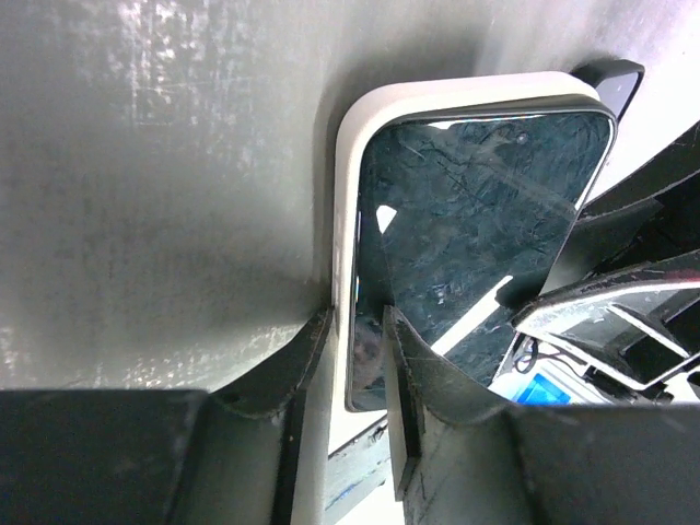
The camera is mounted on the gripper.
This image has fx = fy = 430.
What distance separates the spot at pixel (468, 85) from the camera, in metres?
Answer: About 0.111 meters from the camera.
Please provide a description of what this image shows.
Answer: A close-up view shows two dark gripper fingers at a smudged, dark-screened smartphone beside a pale rounded edge on a grey surface, with various dark and white items visible at the right.
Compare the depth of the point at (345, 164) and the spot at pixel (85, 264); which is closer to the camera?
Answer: Pretty sure it's the spot at pixel (85, 264).
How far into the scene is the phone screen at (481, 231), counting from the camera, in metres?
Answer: The camera is 0.136 meters from the phone screen at (481, 231).
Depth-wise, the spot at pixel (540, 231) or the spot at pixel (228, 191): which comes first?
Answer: The spot at pixel (228, 191) is nearer.
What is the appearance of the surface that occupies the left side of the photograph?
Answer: It is a smooth grey surface with scuffed, pale speckled marks.
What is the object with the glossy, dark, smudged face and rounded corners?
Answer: It appears to be a smartphone with its screen turned off.
